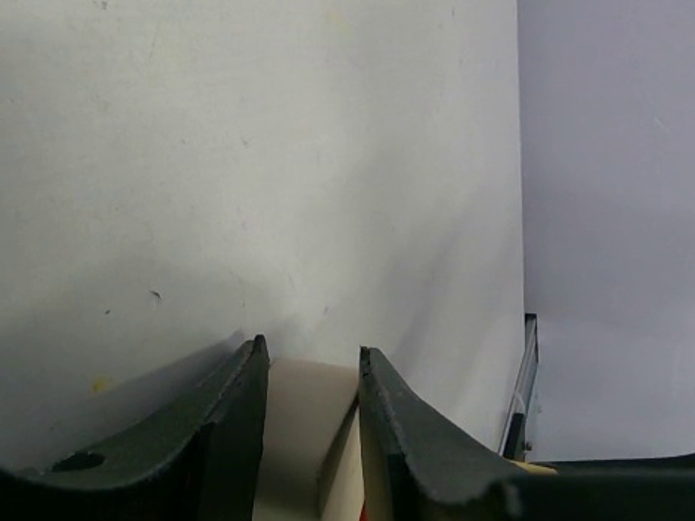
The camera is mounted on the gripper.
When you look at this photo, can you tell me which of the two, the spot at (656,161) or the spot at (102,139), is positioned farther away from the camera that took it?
the spot at (656,161)

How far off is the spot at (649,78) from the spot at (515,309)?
277 millimetres

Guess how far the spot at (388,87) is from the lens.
246 millimetres

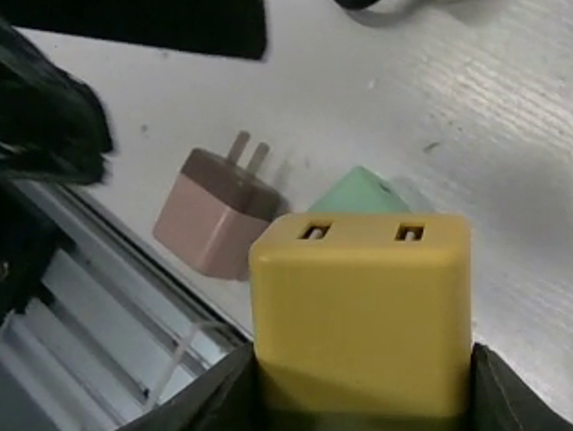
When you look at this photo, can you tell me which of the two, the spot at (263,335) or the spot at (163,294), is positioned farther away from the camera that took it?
the spot at (163,294)

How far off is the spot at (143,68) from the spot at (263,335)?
285 millimetres

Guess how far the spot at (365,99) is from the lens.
308 millimetres

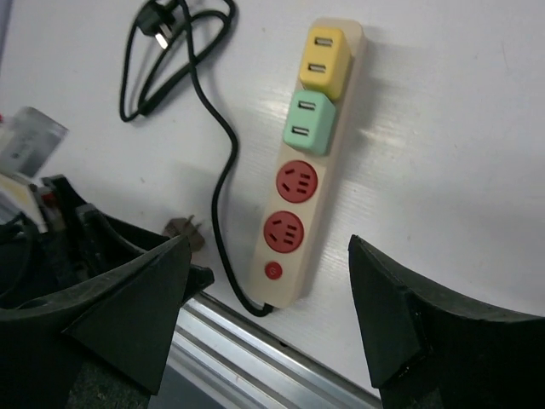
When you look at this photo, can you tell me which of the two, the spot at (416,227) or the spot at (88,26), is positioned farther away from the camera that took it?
the spot at (88,26)

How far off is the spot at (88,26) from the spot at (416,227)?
496 millimetres

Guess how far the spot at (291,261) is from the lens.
289 millimetres

